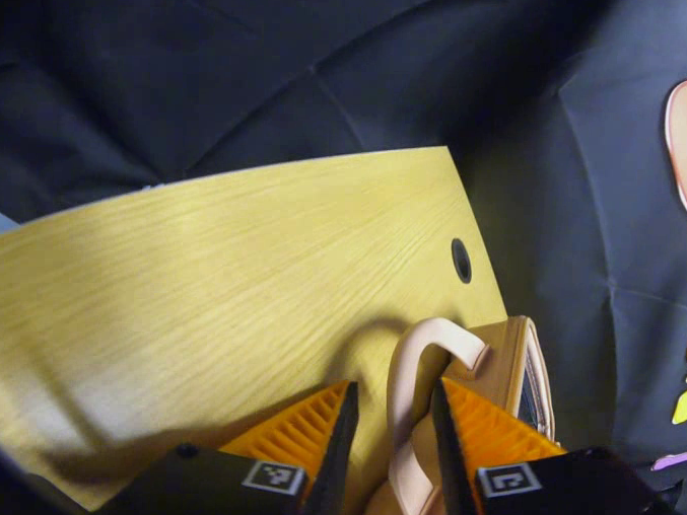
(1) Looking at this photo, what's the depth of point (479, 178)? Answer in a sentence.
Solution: The distance between the lens and point (479, 178) is 15.7 inches.
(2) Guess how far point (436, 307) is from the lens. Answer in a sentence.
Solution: In this image, the depth of point (436, 307) is roughly 9.2 inches.
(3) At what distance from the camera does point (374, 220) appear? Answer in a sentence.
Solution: Point (374, 220) is at a depth of 7.2 inches.
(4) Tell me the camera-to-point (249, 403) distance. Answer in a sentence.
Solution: The camera sees point (249, 403) at a depth of 3.7 inches.
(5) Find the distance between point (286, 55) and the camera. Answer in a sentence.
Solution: From the lens, point (286, 55) is about 14.1 inches away.
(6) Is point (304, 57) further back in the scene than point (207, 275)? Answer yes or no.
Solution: Yes.
